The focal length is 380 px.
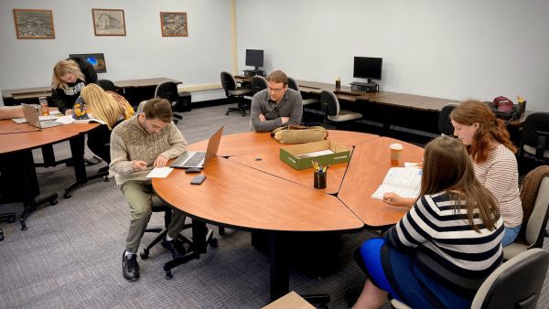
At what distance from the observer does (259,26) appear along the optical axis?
7844 mm

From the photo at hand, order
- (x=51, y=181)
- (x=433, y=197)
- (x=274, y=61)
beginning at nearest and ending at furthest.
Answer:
(x=433, y=197) < (x=51, y=181) < (x=274, y=61)

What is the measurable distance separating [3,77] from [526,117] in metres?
7.19

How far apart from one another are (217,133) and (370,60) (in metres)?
3.81

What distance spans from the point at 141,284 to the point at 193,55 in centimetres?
633

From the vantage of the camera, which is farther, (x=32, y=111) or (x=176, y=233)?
(x=32, y=111)

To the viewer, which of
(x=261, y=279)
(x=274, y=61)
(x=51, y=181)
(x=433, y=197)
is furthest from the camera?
(x=274, y=61)

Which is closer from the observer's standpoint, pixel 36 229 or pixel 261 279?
pixel 261 279

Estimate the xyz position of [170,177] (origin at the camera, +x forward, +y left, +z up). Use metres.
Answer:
(2.31, 0.64, -0.14)

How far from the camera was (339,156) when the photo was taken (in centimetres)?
252

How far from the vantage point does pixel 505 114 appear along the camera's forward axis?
13.1 ft

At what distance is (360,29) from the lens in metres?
5.94

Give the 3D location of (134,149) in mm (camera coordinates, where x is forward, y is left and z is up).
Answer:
(2529, 934, 34)

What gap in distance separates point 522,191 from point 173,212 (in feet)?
6.94

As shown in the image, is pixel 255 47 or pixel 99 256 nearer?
pixel 99 256

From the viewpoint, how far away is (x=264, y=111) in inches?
141

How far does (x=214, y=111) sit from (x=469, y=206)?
6.98 meters

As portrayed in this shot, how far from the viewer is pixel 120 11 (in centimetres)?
686

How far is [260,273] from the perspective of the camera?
2.52 meters

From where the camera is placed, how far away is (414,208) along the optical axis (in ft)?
4.84

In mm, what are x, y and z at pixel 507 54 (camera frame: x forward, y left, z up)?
(4508, -2777, 1195)

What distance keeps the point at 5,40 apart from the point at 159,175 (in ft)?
17.5

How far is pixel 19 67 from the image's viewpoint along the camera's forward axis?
6074mm
